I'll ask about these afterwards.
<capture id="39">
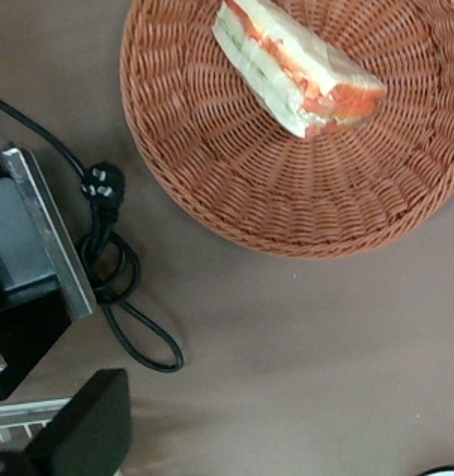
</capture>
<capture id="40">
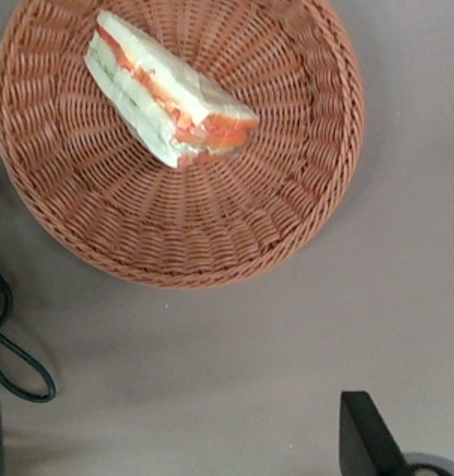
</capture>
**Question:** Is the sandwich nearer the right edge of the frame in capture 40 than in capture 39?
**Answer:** no

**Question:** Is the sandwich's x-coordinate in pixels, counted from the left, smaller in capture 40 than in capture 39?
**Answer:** yes

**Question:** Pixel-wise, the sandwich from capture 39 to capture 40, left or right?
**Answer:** left

